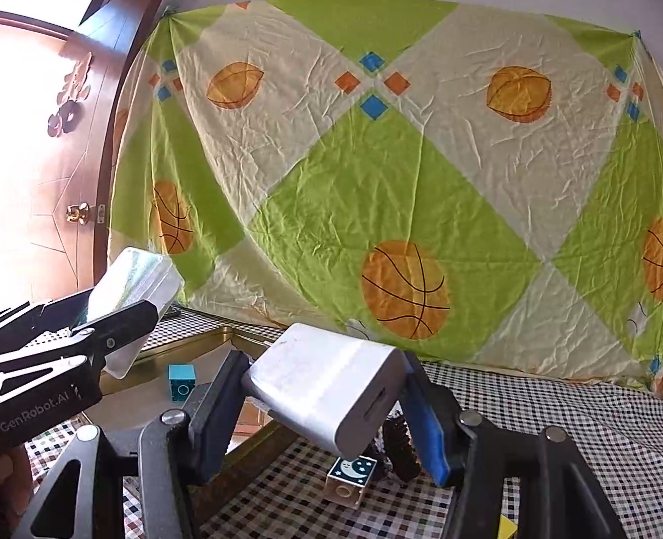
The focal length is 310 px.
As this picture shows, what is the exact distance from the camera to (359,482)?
19.4cm

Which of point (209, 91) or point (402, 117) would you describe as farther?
point (209, 91)

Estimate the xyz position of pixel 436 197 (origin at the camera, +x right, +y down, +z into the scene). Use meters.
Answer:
(0.168, -0.114, 0.464)

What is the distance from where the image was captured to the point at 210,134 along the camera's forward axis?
1.850 feet

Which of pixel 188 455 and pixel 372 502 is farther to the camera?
pixel 372 502

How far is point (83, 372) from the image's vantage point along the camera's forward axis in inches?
3.15

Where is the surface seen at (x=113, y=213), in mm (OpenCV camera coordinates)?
(-551, -147, 634)

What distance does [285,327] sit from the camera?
0.60 m

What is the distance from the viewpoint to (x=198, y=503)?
0.492 feet

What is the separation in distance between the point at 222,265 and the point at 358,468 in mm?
492

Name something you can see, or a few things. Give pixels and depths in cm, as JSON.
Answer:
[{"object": "white charger", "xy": [326, 388], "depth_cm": 8.6}]

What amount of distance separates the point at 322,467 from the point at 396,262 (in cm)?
33.4

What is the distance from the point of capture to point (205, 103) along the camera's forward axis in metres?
0.56

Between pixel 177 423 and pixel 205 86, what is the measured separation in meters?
0.71

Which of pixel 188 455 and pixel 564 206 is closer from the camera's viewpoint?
pixel 188 455

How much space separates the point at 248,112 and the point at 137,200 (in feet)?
1.20

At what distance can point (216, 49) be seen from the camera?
549 millimetres

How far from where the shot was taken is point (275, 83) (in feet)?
1.71
